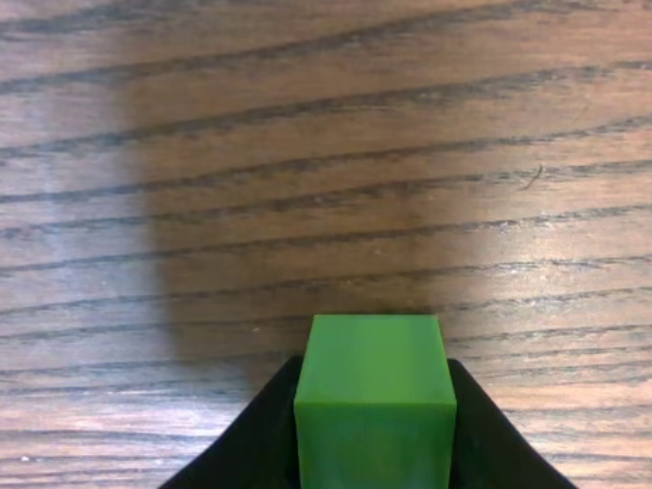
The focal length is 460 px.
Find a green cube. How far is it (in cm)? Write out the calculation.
Location: (375, 395)
Edge pixels: (295, 401), (454, 401)
Apparent size = 454 - 295 = 159 px
True size ≈ 2.6 cm
Distance from the camera = focal length * true size / apparent size = 460 * 2.6 / 159 = 7.5 cm
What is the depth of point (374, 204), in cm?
9.1
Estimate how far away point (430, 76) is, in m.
0.08
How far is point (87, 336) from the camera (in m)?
0.10
